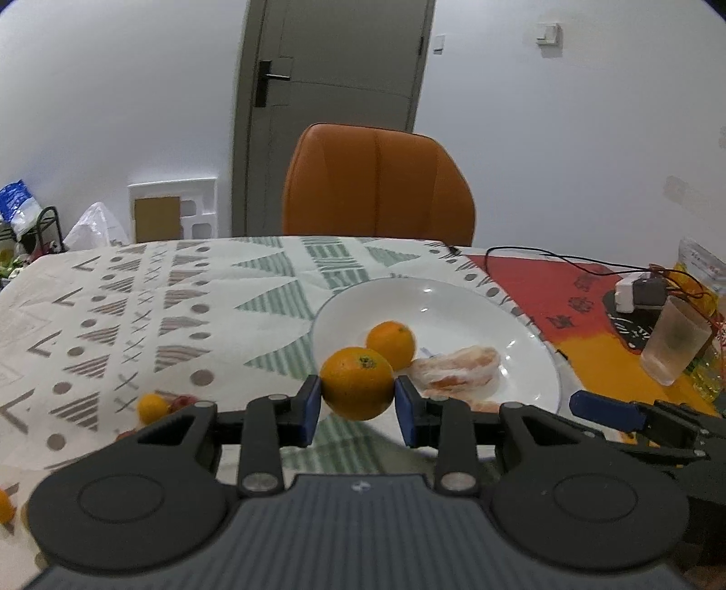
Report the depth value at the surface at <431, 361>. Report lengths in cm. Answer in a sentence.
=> The distance between the lens and the surface at <431, 361> is 27.3 centimetres.
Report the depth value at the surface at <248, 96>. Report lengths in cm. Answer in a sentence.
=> The distance between the lens and the surface at <248, 96> is 128.1 centimetres.
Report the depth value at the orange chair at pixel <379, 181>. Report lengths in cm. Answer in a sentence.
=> The distance between the lens and the orange chair at pixel <379, 181> is 76.3 centimetres.
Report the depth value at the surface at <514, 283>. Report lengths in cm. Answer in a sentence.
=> The distance between the lens and the surface at <514, 283> is 48.5 centimetres.
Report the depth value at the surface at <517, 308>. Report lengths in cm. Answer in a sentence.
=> The distance between the lens and the surface at <517, 308> is 36.4 centimetres.
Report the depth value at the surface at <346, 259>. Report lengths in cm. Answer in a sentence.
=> The distance between the lens and the surface at <346, 259> is 44.3 centimetres.
